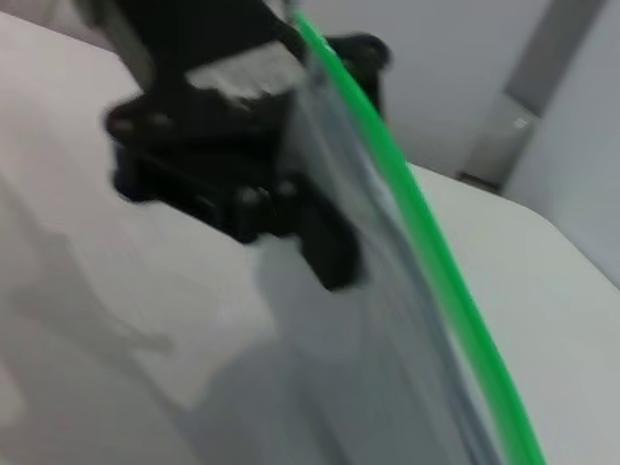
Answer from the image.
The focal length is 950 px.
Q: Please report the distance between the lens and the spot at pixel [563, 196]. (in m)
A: 0.782 m
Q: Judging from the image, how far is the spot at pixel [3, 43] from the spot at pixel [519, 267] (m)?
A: 0.364 m
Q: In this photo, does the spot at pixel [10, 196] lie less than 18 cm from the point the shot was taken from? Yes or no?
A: no
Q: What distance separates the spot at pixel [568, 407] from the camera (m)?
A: 0.479 m
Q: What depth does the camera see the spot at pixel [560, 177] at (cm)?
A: 79.4 cm
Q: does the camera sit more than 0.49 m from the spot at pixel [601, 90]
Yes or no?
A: yes
